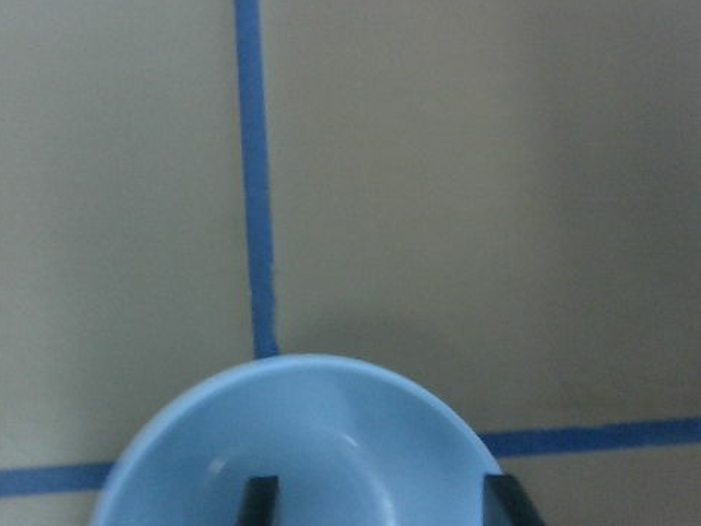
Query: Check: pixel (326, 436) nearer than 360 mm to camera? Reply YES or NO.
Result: YES.
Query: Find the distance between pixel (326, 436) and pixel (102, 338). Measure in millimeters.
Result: 92 mm.
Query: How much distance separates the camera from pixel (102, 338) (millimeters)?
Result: 253 mm.
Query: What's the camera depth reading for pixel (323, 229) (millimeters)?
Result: 263 mm.
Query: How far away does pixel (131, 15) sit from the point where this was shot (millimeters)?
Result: 262 mm.
